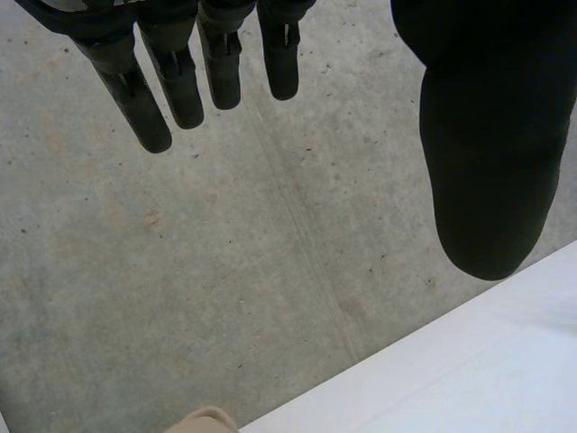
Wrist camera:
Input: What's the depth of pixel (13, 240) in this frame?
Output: 58.1 centimetres.
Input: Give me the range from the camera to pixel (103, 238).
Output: 61.1 centimetres.
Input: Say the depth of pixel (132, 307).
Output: 61.4 centimetres.
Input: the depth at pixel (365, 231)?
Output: 72.2 centimetres.
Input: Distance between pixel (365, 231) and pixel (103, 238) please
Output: 49.1 centimetres.
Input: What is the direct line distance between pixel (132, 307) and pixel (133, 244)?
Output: 11.0 centimetres.
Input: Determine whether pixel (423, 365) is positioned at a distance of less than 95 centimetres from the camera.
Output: Yes.
